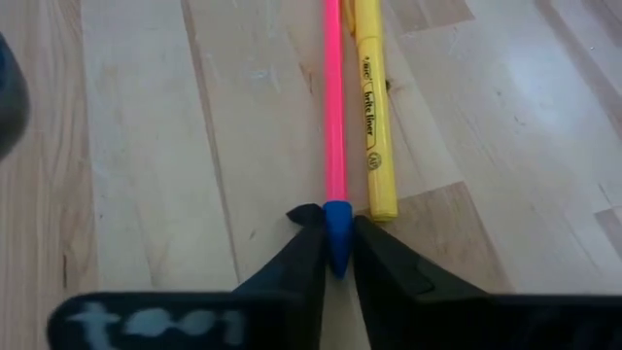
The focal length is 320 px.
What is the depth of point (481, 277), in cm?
10.9
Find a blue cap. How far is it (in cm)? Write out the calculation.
Position in the image: (337, 208)
Opposite edges: (338, 201), (338, 277)
Apparent span = 277 - 201 = 76 px
Real span ~ 2.4 cm
Distance from the camera = focal length * real span / apparent span = 320 * 2.4 / 76 = 10.1 cm
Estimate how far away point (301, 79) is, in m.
0.134
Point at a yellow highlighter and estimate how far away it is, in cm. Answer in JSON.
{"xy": [365, 19], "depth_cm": 13.7}
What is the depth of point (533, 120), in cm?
13.2
